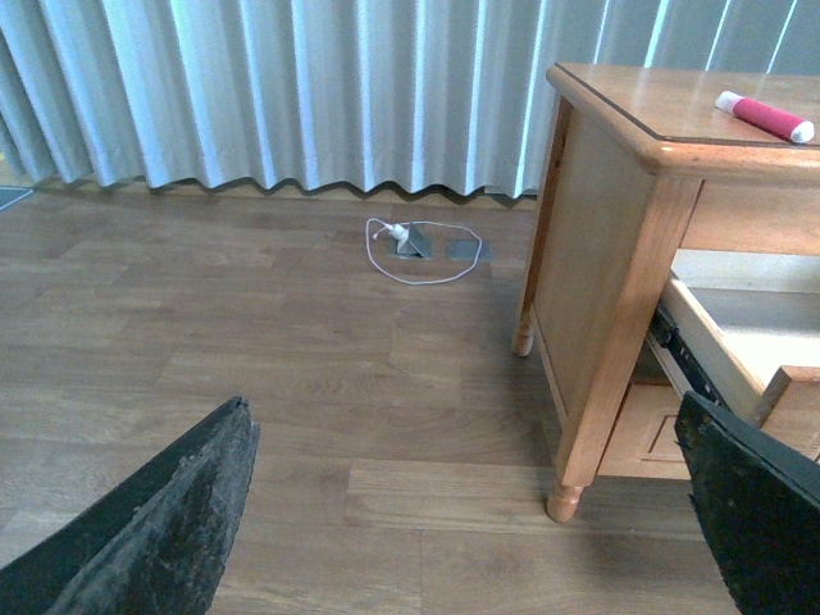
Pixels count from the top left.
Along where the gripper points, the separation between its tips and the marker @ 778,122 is thirteen inches.
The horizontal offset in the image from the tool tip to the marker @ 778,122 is eleven inches to the right.
